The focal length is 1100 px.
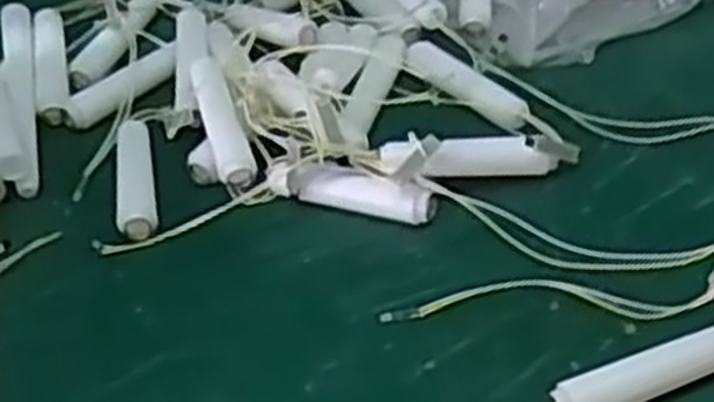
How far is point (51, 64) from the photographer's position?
0.69 meters

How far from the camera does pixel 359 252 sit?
0.54m

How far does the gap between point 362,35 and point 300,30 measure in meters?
0.04

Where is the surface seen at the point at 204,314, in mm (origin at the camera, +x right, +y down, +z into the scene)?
(-72, 54, 522)

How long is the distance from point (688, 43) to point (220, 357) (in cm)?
34.4

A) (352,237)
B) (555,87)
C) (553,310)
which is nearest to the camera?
(553,310)

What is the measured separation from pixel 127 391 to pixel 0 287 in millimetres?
108

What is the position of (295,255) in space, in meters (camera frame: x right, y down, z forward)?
(-0.030, 0.027, 0.545)

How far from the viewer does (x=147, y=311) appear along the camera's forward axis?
1.745 ft

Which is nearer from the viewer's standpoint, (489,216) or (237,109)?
(489,216)

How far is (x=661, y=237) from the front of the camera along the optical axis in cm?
52.5

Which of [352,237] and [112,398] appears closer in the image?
[112,398]

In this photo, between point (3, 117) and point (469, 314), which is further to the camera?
point (3, 117)

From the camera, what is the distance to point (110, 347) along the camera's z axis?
0.52 metres

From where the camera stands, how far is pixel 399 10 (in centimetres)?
67.9

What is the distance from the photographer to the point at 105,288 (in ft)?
1.81

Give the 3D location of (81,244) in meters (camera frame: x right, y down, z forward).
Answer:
(-0.140, 0.022, 0.573)

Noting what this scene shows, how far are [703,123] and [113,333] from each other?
0.32 meters

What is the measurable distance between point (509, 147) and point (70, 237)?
0.23 meters

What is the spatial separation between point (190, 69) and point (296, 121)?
0.268 feet

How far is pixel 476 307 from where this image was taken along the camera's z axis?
50.1cm

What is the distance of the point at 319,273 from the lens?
1.749ft

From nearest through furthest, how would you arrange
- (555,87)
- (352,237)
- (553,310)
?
(553,310) → (352,237) → (555,87)
